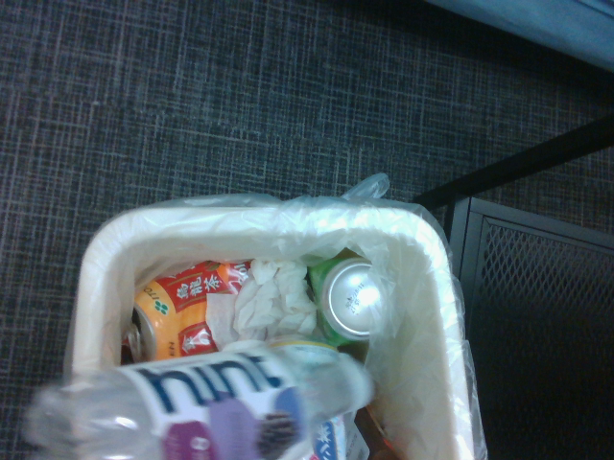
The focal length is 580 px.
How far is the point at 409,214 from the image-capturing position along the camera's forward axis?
375 millimetres

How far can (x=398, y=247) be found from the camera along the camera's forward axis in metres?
0.38

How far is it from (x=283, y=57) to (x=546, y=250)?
351mm

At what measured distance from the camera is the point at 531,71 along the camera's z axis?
71.3cm

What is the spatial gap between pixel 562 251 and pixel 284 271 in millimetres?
347

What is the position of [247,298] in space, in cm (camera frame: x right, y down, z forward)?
(-4.7, 5.8, 45.2)

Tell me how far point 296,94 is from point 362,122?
79 mm

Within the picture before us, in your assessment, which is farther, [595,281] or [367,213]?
[595,281]

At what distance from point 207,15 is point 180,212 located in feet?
1.13

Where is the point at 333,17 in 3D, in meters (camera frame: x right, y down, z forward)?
(0.028, -0.229, 0.647)

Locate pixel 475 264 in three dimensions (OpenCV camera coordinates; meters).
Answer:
(0.173, 0.041, 0.607)

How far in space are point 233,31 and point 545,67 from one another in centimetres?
38.4

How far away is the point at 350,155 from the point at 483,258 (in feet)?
0.58

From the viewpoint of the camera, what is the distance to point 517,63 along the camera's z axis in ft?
2.33

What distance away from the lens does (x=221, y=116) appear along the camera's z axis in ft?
1.97

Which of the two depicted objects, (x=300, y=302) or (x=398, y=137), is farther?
(x=398, y=137)

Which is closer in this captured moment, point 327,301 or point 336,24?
point 327,301

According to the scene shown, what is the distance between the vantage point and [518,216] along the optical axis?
0.63 metres

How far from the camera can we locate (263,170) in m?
0.61

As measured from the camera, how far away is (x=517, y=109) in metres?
0.70

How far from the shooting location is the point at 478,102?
689 millimetres
